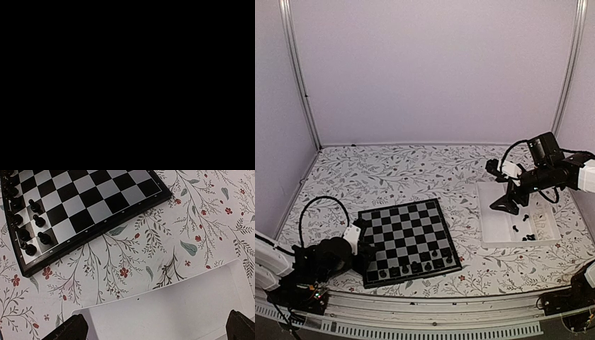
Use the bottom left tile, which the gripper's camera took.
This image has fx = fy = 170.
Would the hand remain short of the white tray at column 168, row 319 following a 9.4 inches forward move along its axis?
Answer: no
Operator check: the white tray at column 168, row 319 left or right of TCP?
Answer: right
